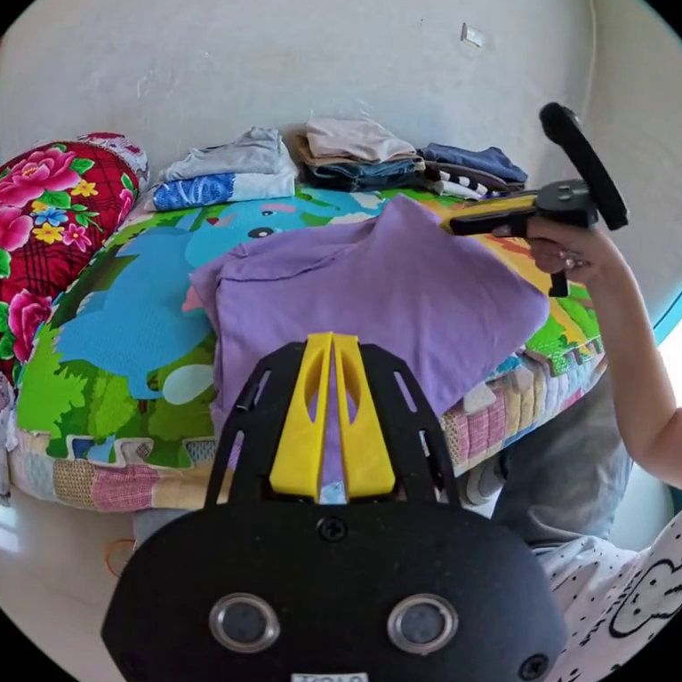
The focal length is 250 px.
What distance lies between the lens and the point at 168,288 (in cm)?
38.4

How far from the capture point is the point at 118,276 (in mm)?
398

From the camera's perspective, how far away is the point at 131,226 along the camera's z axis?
56.6cm

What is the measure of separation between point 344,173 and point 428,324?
67.9 centimetres

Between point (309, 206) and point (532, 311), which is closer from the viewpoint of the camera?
point (532, 311)

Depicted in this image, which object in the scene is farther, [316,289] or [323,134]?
[323,134]

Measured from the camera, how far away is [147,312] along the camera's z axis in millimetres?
342

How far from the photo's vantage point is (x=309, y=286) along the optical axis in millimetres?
332

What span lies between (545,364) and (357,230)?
404 millimetres

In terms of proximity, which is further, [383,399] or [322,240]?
[322,240]

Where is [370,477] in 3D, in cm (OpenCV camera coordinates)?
(0.8, 3.8, 6.4)

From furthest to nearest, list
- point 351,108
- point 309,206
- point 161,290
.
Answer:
point 351,108 → point 309,206 → point 161,290

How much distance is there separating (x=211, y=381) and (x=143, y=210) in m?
0.81

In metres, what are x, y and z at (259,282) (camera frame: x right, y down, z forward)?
(-0.109, -0.077, 0.316)

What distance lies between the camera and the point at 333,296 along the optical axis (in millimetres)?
324

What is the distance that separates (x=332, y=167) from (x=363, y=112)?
21.83 inches

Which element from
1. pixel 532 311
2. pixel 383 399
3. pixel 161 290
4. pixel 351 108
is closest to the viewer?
pixel 383 399

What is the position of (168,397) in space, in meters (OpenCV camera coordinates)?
(-0.213, 0.072, 0.263)

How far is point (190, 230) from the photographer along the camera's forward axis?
53.9cm

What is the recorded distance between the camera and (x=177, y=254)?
459mm

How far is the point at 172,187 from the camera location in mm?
586

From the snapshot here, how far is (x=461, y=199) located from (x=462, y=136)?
654mm

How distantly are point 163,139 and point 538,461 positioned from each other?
173.9 centimetres
